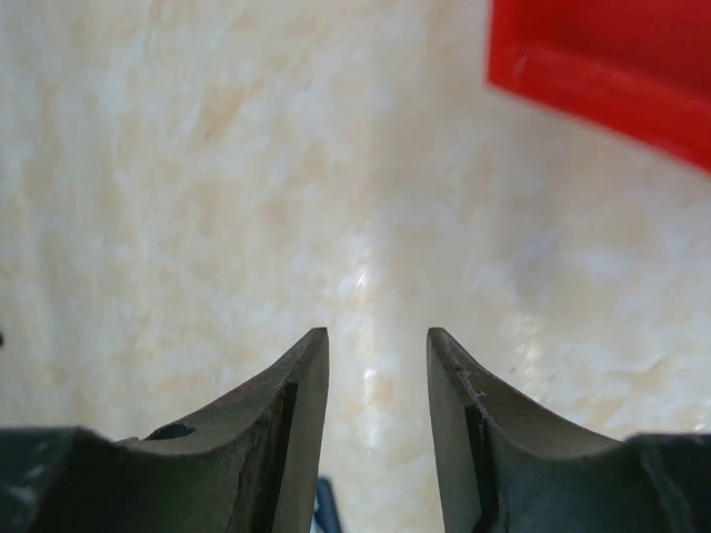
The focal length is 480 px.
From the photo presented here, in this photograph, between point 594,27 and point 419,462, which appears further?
point 419,462

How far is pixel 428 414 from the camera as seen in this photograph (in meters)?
0.273

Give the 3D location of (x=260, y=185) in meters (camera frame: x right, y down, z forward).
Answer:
(-0.060, -0.052, 0.314)

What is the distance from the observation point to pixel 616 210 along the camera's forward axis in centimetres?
21.0

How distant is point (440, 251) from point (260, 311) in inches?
5.36

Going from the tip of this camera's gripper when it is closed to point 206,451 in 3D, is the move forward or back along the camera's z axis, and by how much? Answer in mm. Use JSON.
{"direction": "back", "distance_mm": 93}

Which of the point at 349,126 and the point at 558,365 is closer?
the point at 558,365

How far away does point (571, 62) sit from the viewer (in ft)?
0.568

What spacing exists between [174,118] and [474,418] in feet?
1.082

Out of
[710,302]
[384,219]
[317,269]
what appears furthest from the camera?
[317,269]

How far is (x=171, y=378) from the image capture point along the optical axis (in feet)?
1.264

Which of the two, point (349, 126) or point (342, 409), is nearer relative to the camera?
point (349, 126)

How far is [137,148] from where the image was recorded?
36.9cm

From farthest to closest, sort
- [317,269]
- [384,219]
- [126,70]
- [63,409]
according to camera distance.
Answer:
1. [63,409]
2. [126,70]
3. [317,269]
4. [384,219]

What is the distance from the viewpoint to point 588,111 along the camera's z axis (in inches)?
7.15

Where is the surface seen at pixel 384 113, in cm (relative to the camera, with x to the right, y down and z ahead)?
(1.7, -8.3, 26.3)

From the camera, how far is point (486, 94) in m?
0.233

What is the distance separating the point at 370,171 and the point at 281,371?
0.185 m

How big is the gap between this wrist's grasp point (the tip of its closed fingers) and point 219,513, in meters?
0.097

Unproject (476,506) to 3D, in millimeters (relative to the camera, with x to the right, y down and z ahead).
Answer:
(18, 35, 69)

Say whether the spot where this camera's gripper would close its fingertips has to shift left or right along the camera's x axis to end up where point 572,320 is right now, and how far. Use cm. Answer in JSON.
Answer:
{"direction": "right", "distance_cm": 9.9}

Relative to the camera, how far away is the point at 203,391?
1.205 feet

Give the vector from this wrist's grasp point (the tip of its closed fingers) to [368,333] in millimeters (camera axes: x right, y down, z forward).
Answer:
(1, 19, 138)

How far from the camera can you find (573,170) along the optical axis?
0.217 m

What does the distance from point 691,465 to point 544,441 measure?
36 millimetres

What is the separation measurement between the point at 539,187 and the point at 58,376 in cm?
46.4

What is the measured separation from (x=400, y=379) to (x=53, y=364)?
0.365m
